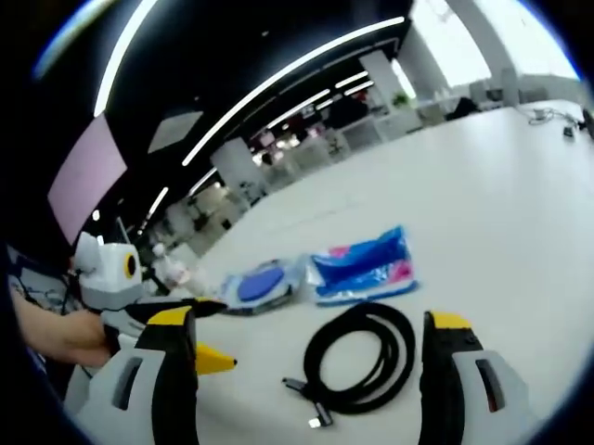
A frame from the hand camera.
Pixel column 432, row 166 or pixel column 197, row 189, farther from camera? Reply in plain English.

pixel column 197, row 189

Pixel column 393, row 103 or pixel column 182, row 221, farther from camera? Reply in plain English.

pixel column 182, row 221

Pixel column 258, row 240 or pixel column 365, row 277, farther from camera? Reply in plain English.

pixel column 258, row 240

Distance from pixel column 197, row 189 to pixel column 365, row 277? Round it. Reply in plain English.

I get 5.7 metres.

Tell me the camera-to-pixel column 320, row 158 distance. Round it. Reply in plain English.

Roughly 2.3 metres from the viewpoint.

